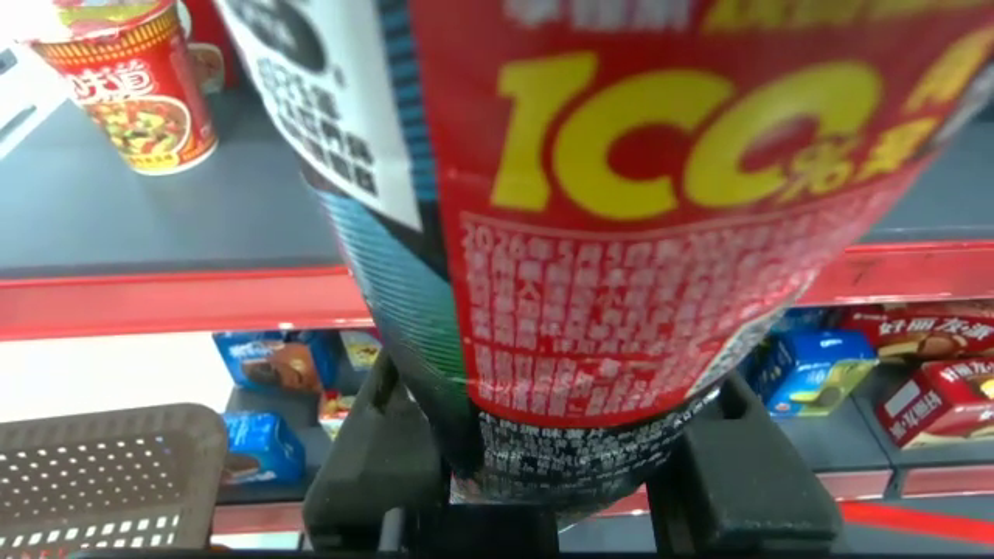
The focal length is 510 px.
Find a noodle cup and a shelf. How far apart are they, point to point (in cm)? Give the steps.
Noodle cup: pixel (134, 86), depth ≈ 29.3 cm
Shelf: pixel (233, 218), depth ≈ 30.0 cm
Gap in the image plane ≈ 9.5 cm
Depth gap = 30.0 − 29.3 = 0.7 cm
Total distance = √(gap in the image plane² + depth gap²) = √(9.5² + 0.7²) = 9.5 cm
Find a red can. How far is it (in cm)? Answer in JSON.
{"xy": [623, 202], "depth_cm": 3.5}
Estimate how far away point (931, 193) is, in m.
0.334
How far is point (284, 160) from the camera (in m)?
0.338
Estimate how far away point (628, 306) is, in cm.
4.3
